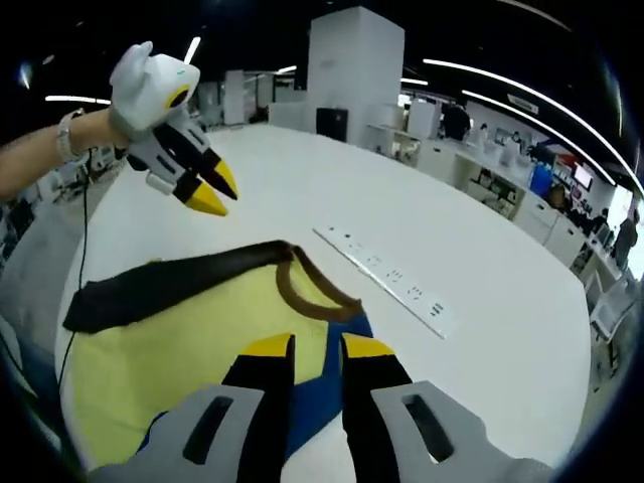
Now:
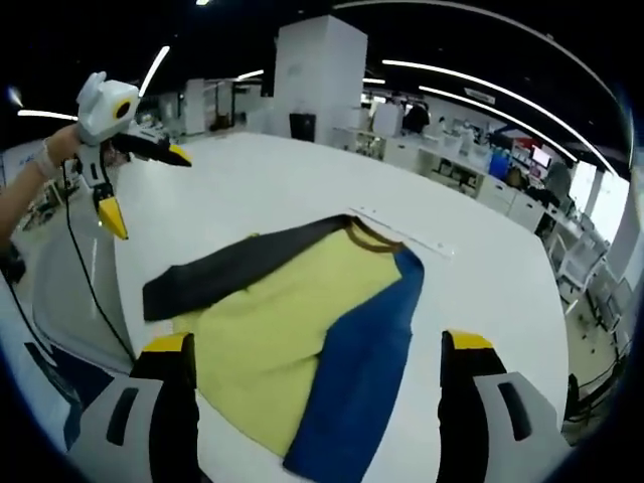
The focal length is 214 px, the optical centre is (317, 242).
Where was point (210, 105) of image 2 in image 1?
[250, 96]
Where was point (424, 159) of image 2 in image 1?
[461, 165]
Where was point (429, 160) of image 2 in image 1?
[467, 167]
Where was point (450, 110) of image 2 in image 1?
[493, 118]
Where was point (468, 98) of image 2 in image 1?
[511, 105]
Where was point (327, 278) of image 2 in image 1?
[205, 343]
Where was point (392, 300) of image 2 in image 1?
hidden
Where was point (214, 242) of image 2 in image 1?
[137, 259]
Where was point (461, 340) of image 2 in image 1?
on the gripper
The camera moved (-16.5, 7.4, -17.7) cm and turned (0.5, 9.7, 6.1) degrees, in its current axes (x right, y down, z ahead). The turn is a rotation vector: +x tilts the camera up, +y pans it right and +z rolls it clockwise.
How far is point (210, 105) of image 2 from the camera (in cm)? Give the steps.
Match in image 1: (250, 96)
Lens distortion: too large to triangulate
Estimated depth ≈ 534.9 cm
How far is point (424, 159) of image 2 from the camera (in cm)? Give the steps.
Match in image 1: (461, 165)
Lens distortion: too large to triangulate
Estimated depth ≈ 223.5 cm
